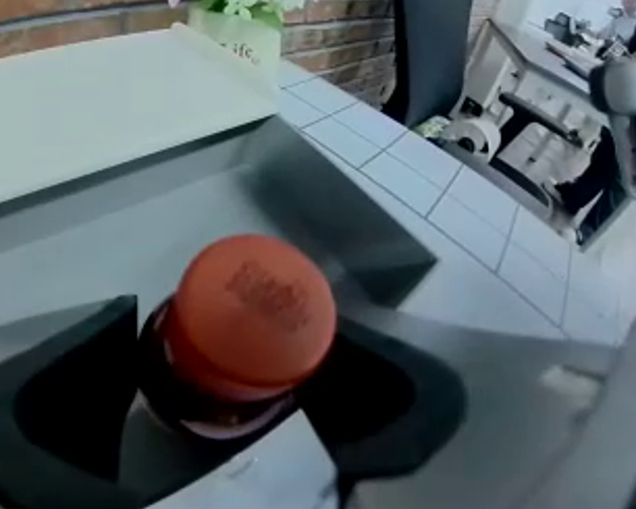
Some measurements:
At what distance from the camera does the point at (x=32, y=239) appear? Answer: The camera is 5.0 inches from the point at (x=32, y=239).
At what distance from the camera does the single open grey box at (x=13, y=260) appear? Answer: The camera is 4.8 inches from the single open grey box at (x=13, y=260).
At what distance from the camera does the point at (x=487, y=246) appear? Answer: The camera is 10.7 inches from the point at (x=487, y=246).
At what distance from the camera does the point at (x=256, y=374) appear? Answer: The camera is 3.0 inches from the point at (x=256, y=374).
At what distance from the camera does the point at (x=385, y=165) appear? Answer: The camera is 11.6 inches from the point at (x=385, y=165).
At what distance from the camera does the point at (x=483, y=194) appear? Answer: The camera is 12.4 inches from the point at (x=483, y=194).
